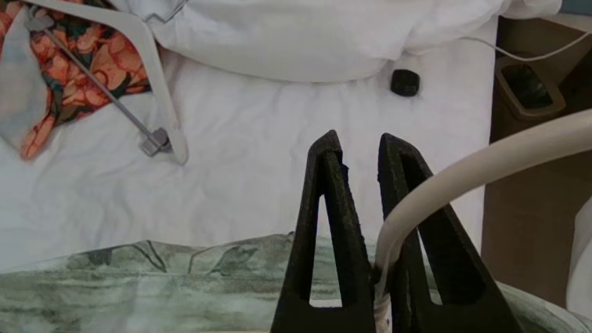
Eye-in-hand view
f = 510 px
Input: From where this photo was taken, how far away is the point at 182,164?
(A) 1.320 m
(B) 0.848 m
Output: B
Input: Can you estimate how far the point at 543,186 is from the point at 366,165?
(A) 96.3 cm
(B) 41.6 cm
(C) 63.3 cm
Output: A
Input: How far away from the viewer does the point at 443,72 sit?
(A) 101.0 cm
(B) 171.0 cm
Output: A
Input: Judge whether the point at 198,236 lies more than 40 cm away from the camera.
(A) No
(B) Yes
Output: B
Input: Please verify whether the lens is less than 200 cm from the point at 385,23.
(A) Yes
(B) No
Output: A
